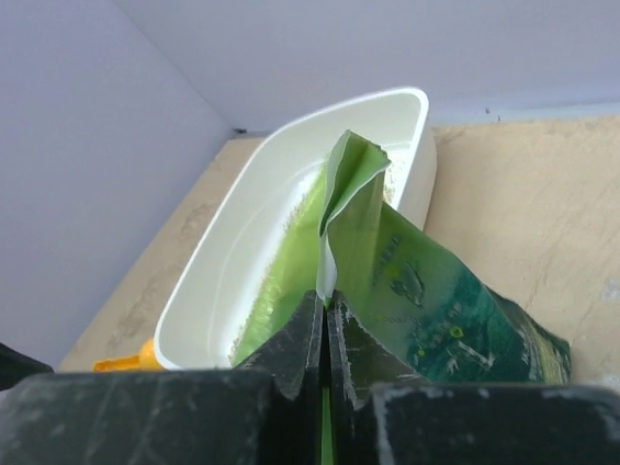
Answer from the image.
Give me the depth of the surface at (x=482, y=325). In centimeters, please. roughly 19.9 centimeters
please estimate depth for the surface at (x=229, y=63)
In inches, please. roughly 29.7 inches
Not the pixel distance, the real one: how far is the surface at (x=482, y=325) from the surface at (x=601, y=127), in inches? roughly 11.7 inches
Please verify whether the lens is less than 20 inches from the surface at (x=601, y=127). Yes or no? yes
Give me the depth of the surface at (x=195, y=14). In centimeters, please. roughly 69.4 centimeters
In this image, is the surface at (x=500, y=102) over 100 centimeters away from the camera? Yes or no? no
